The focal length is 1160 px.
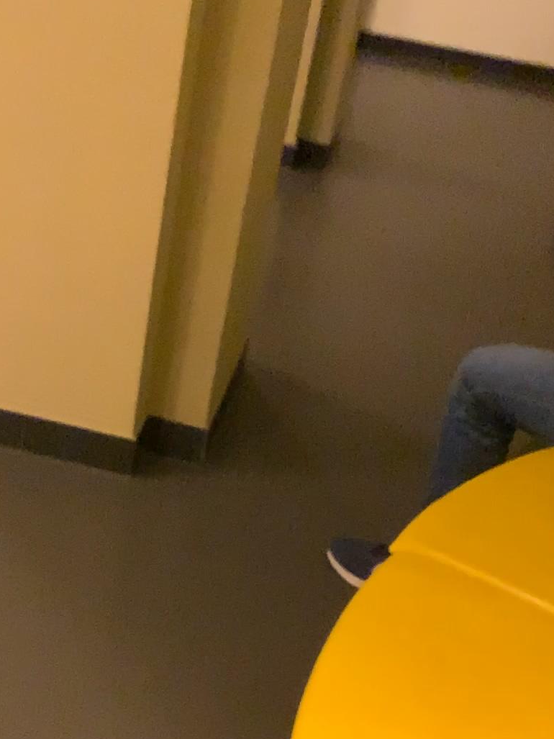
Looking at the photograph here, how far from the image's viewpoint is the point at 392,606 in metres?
1.47

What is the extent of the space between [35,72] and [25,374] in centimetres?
65

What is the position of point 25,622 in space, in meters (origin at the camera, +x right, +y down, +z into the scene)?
(-0.46, 0.46, 2.05)

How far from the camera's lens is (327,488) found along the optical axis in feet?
8.73

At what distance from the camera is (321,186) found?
468 cm

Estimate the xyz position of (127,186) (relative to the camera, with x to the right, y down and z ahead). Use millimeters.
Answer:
(-292, -358, 2273)

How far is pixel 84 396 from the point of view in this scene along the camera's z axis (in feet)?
8.19

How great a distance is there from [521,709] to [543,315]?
8.50 ft

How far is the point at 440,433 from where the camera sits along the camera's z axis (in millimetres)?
2119

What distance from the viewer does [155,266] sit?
237cm

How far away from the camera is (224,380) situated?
8.84 ft

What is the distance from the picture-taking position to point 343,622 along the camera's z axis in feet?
4.69

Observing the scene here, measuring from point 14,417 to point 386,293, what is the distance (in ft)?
5.28

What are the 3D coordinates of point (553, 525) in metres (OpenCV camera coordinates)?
(0.40, 0.23, 1.71)

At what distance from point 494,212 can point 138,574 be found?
288 centimetres

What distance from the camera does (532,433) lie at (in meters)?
2.05
